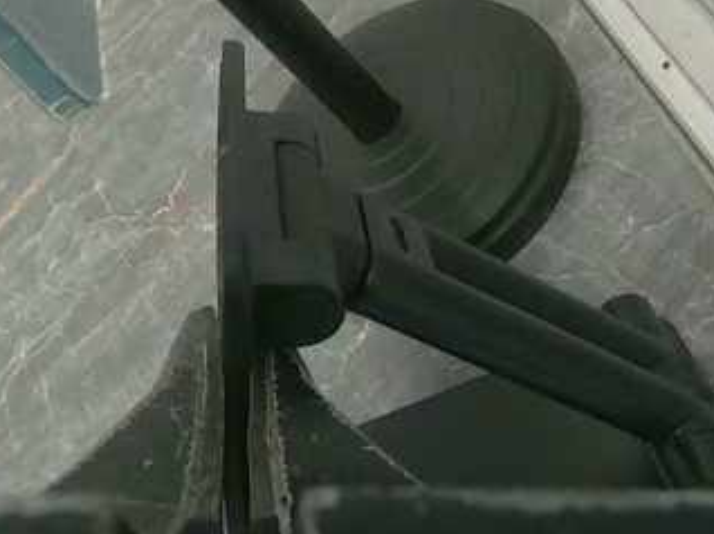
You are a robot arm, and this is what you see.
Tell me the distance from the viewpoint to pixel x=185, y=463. I'd say 8.6 cm.
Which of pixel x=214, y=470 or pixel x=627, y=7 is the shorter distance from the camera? Pixel x=214, y=470 is closer.
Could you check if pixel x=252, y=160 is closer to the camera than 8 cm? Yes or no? No.
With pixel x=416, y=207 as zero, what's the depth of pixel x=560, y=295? Looks like -9.4 cm.
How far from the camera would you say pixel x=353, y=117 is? The depth is 26.6 cm.
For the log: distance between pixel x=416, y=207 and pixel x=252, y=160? ~13.4 cm
